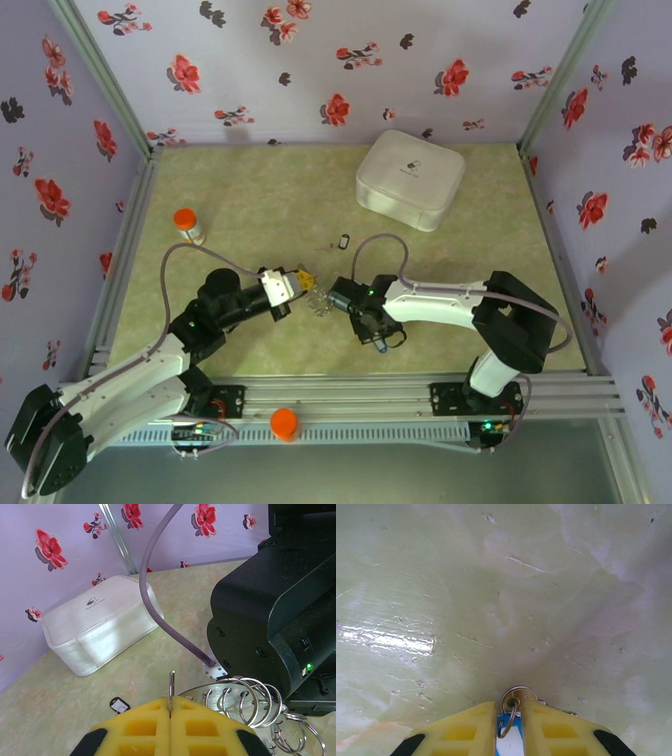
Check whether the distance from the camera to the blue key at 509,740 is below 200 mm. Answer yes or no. Yes
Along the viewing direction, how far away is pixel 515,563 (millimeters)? 80
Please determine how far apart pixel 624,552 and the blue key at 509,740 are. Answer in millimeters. 102
